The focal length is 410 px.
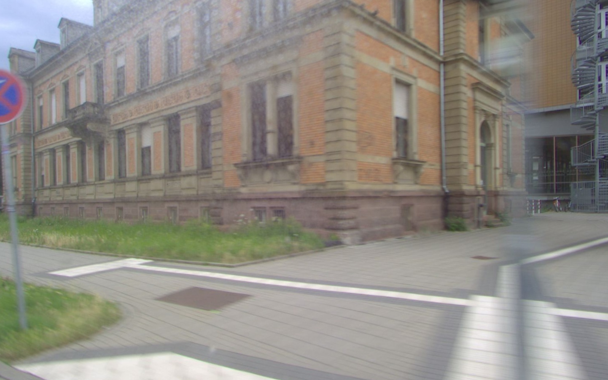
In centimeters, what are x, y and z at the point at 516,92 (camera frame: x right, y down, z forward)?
(129, -57, 266)

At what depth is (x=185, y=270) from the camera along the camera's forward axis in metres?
8.09

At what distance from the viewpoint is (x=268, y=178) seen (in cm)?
1358

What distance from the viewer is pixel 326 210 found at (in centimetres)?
1208

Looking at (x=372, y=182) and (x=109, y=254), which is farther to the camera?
(x=372, y=182)

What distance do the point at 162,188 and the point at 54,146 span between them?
49.5 feet

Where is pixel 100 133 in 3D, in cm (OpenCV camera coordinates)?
(-1200, -321, 2370)

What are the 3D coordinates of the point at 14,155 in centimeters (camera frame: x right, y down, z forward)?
(-2402, -276, 3273)

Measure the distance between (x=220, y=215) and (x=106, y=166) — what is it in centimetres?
1174

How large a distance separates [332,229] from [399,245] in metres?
1.91

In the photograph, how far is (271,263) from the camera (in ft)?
29.2

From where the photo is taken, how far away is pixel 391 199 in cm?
1370

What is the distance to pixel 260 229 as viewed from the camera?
12.3 metres

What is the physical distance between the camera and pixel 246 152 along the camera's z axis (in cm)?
1443

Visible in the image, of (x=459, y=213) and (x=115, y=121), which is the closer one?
(x=459, y=213)

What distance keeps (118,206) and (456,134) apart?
17.3m

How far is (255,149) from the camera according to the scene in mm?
14617

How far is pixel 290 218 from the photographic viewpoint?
1201cm

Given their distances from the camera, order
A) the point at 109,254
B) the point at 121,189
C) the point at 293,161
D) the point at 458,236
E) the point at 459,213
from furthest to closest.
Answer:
the point at 121,189 → the point at 459,213 → the point at 458,236 → the point at 293,161 → the point at 109,254

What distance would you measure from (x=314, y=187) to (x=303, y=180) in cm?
50

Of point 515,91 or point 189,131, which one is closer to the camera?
point 515,91

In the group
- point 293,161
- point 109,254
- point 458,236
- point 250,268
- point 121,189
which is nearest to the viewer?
point 250,268

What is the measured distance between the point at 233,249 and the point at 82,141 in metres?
21.5
